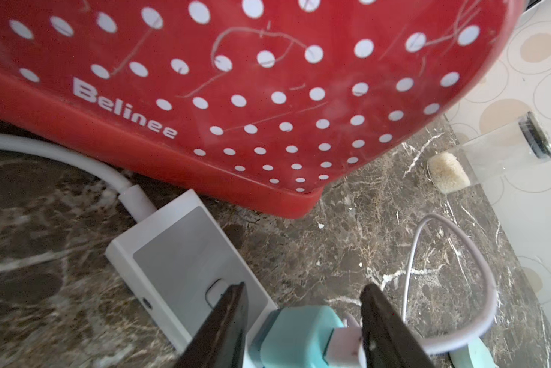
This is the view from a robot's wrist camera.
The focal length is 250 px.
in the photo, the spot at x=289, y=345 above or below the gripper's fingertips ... below
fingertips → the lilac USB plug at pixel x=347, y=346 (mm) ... 32
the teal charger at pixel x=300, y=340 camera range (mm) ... 109
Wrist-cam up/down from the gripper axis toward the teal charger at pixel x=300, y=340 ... down
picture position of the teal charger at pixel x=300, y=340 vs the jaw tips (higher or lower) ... lower
